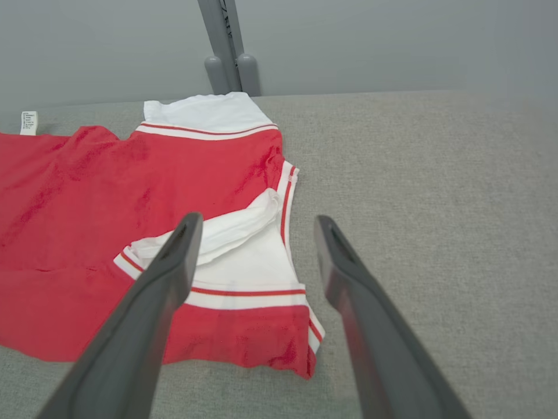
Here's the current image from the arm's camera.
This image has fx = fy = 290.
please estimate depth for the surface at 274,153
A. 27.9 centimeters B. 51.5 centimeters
A. 27.9 centimeters

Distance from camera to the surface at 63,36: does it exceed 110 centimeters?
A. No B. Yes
A. No

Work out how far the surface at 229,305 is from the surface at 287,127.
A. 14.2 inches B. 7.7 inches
B. 7.7 inches

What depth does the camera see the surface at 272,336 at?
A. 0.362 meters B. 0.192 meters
B. 0.192 meters

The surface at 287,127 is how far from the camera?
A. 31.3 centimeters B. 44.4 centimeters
A. 31.3 centimeters

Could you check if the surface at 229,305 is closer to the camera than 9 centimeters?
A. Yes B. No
B. No

